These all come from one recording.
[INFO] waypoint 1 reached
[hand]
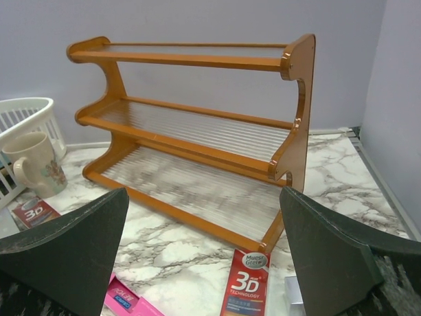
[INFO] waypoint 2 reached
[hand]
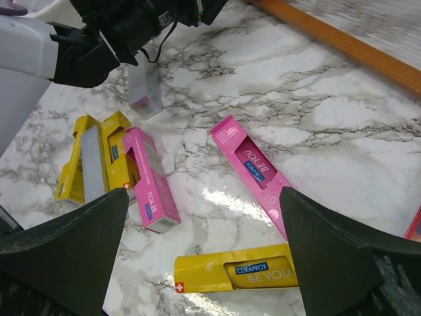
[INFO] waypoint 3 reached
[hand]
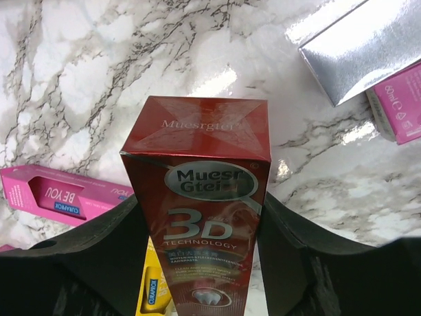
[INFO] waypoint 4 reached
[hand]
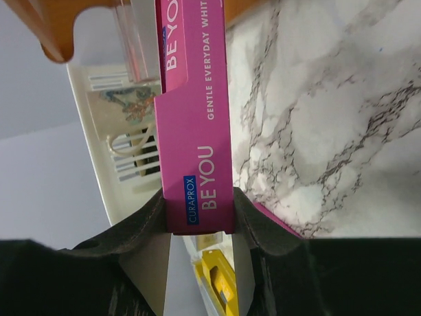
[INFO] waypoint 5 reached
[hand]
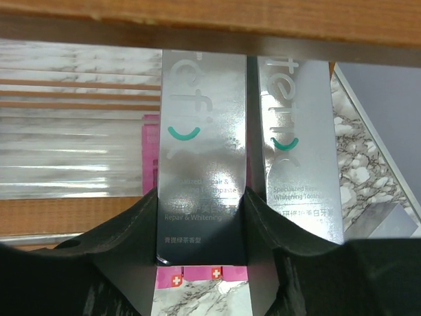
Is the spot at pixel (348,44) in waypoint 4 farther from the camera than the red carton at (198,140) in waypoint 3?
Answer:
yep
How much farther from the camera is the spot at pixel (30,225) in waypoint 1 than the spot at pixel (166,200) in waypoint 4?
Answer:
40.1 cm
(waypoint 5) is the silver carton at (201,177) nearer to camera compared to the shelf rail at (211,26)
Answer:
nope
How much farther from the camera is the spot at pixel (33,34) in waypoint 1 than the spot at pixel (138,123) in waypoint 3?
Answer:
58.1 cm
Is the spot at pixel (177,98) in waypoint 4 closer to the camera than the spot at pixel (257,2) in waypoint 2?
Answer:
yep
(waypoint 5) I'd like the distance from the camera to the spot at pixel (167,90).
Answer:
approximately 13.0 cm
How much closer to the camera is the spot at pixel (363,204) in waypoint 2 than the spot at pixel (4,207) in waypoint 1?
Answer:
37.3 cm
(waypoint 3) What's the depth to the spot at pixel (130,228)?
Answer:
approximately 10.4 cm
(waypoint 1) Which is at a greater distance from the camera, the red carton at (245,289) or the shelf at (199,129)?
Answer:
the shelf
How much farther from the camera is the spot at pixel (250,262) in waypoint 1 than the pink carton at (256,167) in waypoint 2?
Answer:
9.7 cm
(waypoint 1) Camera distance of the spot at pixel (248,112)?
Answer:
approximately 75.7 cm
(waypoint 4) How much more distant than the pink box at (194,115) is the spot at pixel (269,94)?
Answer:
approximately 8.5 cm
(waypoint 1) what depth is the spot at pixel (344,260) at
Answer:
approximately 7.6 cm
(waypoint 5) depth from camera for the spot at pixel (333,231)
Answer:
approximately 13.4 cm
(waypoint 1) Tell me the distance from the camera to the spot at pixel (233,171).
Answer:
approximately 63.4 cm
